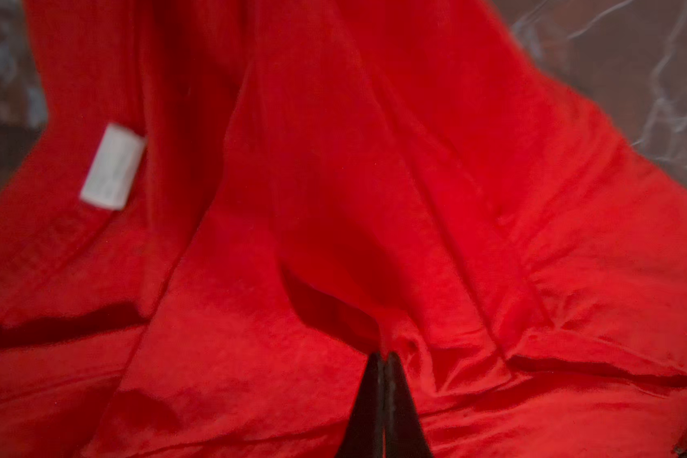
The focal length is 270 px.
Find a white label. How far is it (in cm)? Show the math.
Pixel: (113, 167)
Endpoints: (99, 207), (130, 130)
Size in pixels = √((130 − 99)² + (207 − 130)²) = 83 px
Real size ≈ 2.8 cm
Depth = focal length × real size / size in pixels = 270 × 2.8 / 83 = 9.1 cm
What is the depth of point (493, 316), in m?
0.16
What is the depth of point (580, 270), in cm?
17.4
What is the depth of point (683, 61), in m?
0.17
